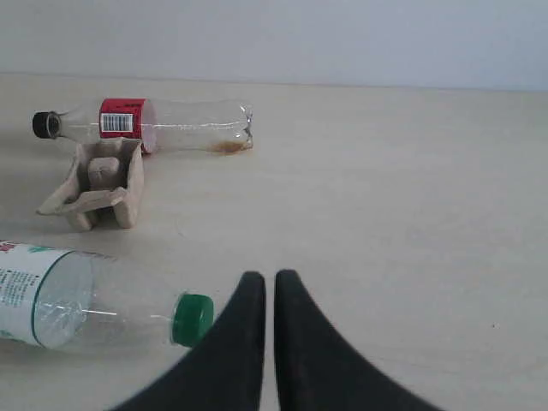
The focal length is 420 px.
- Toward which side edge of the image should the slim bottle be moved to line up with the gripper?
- right
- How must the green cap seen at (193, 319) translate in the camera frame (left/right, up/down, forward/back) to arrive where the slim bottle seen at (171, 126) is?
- left 0.068 m / up 0.154 m / forward 0.227 m
